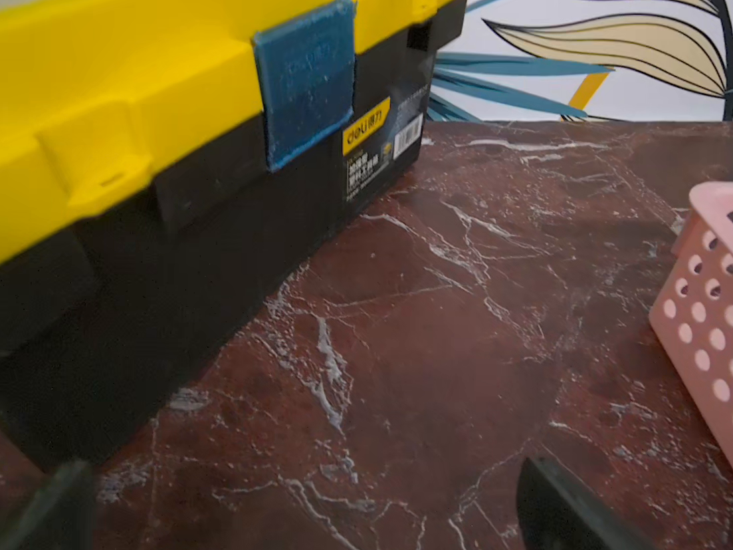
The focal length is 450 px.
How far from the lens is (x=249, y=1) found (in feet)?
0.522

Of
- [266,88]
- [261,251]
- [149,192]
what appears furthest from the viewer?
[261,251]

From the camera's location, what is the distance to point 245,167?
181 mm

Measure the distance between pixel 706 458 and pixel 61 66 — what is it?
0.986 feet

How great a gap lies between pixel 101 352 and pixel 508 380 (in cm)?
20.0

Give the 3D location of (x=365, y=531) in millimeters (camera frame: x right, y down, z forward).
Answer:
(-3, 100, 203)

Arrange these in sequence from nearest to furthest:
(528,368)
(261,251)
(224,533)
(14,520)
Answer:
1. (14,520)
2. (224,533)
3. (261,251)
4. (528,368)

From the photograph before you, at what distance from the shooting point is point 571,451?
0.769 feet

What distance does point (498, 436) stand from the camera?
23.6 cm

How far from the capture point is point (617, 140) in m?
0.429

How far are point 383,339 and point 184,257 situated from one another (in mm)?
127

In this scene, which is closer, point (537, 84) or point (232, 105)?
point (232, 105)

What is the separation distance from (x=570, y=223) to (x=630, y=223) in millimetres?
42

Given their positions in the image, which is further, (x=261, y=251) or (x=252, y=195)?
(x=261, y=251)

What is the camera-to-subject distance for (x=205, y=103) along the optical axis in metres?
0.148

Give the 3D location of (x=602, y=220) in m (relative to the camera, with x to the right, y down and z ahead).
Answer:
(0.168, -0.040, 0.351)

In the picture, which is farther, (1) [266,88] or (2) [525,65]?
(2) [525,65]

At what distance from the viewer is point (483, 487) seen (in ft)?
0.720

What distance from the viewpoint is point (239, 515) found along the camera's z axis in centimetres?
20.1

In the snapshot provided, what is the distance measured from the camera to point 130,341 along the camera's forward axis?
0.180 metres

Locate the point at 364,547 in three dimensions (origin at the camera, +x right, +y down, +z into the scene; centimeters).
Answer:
(-0.3, 10.4, 19.9)

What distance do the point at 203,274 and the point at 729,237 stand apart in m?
0.228

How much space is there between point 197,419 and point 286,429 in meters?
0.046
